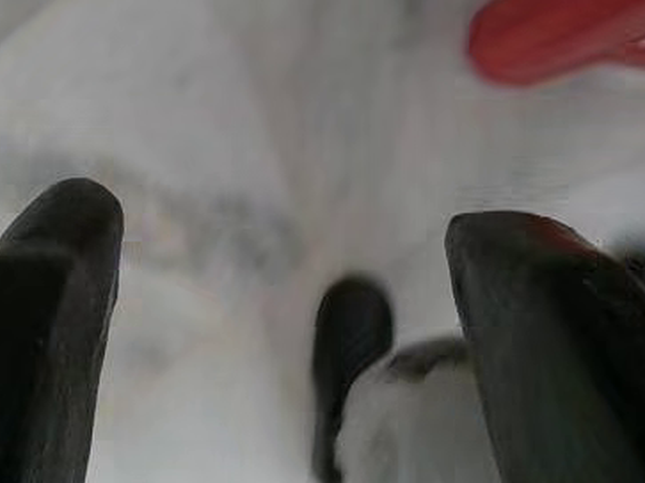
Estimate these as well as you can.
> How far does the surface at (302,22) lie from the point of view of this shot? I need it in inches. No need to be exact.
25 in or so.
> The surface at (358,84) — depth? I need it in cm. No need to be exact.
I'd say 64 cm.
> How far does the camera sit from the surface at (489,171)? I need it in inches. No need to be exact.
Approximately 26 in.
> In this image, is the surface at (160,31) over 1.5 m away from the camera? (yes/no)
No.
